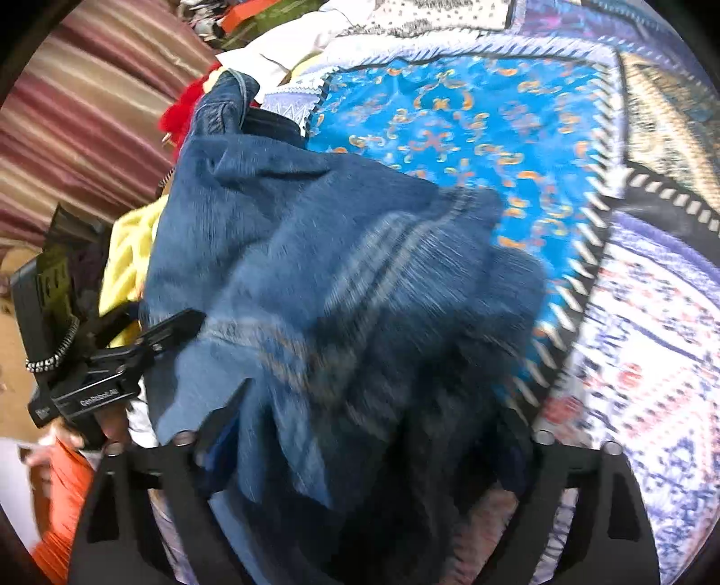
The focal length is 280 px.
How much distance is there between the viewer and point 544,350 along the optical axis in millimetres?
99

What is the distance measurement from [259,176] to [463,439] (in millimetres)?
160

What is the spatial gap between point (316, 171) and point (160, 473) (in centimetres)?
14.8

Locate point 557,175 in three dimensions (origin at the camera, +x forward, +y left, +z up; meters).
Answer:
(0.101, -0.096, 0.063)

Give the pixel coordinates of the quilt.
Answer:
[473, 126]

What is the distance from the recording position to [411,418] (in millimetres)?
84

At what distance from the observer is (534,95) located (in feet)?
0.357

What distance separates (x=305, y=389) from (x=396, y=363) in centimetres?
3.1

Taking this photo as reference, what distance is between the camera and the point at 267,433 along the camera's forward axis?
0.084 metres

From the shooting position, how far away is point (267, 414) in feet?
0.285

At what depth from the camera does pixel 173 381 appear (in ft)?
0.408

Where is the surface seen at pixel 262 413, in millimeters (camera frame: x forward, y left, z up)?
(87, 35, -38)

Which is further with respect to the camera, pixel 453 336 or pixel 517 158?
pixel 517 158

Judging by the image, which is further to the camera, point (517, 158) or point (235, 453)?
point (517, 158)

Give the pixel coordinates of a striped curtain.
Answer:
(90, 126)

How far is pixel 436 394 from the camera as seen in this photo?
8.6 cm

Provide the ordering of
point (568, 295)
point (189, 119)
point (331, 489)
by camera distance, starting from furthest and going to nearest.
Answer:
point (189, 119) → point (568, 295) → point (331, 489)

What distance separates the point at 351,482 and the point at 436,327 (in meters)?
0.059

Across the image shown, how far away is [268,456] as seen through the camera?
0.081 meters
